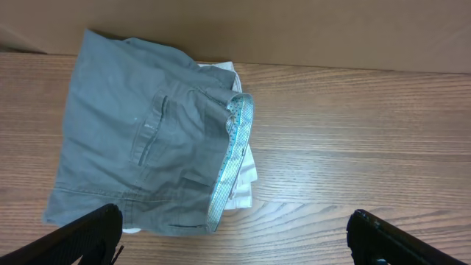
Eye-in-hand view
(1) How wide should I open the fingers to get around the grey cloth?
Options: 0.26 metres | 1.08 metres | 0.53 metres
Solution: 0.26 metres
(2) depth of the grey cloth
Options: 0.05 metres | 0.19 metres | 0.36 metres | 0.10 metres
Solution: 0.36 metres
